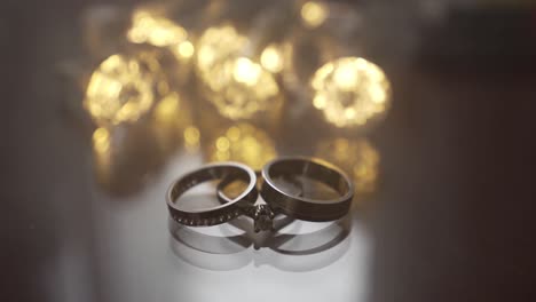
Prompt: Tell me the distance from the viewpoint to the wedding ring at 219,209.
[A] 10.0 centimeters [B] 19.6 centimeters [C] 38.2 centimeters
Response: [B]

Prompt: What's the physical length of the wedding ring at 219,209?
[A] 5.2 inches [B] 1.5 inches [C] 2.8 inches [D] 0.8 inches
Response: [D]

